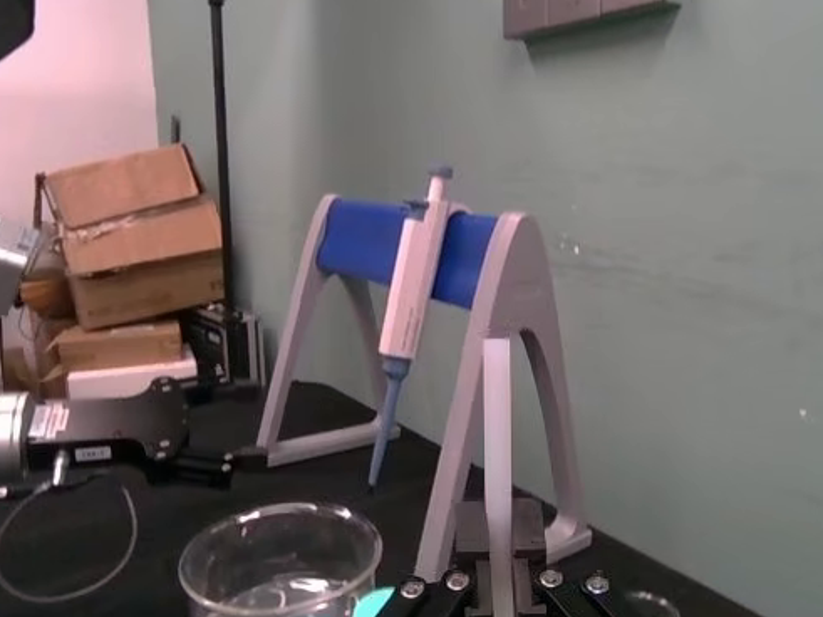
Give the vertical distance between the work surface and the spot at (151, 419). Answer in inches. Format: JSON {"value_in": 5.0}
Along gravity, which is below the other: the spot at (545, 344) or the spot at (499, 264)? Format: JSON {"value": "spot at (545, 344)"}
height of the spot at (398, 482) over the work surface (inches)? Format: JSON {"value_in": 0.0}
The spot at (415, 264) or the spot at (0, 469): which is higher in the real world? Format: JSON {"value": "spot at (415, 264)"}
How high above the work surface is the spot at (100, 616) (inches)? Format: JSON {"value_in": 0.0}
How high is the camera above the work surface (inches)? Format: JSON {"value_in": 11.7}
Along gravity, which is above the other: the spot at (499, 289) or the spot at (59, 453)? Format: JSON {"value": "spot at (499, 289)"}
